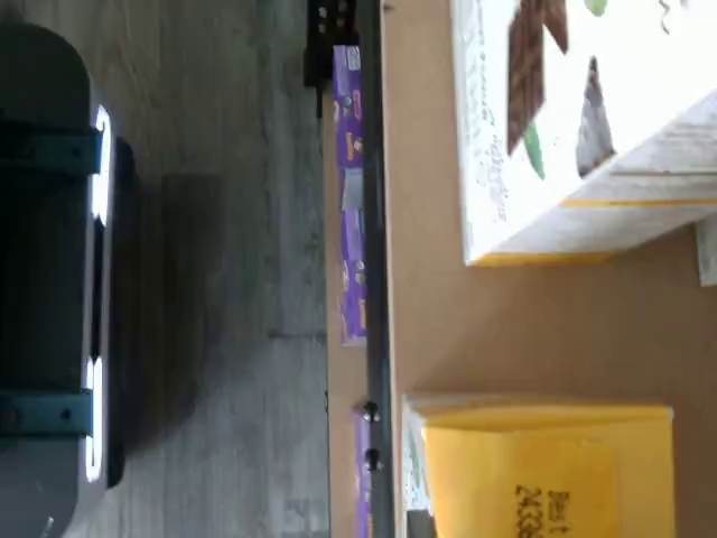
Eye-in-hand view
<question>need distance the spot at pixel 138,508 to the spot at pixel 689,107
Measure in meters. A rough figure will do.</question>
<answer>That's roughly 0.95 metres.</answer>
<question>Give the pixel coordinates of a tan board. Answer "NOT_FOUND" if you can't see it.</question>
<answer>420,302</answer>
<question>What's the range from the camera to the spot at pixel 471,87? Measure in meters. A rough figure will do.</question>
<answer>Around 0.24 metres.</answer>
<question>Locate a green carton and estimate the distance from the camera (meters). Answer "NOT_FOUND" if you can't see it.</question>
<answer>NOT_FOUND</answer>
